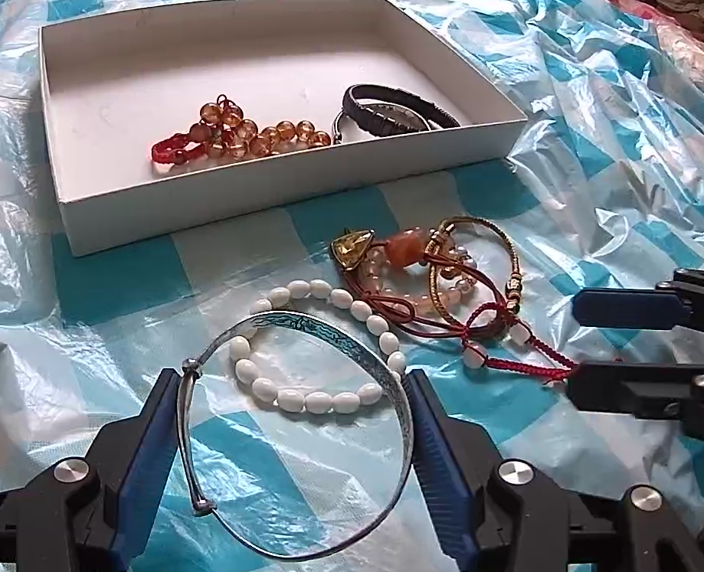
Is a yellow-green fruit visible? no
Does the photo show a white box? yes
